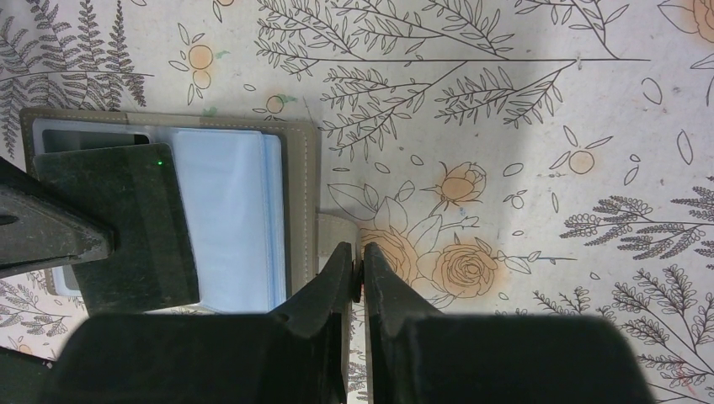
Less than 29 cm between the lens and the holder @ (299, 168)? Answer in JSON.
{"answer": true}

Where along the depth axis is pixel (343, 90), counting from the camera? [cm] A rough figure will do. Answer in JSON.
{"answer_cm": 16}

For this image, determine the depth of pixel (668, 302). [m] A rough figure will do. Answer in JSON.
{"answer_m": 0.15}

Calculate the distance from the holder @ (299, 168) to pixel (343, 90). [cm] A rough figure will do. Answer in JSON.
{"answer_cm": 4}

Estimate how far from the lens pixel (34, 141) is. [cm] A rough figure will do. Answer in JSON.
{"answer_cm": 19}

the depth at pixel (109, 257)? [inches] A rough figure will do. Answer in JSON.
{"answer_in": 7}

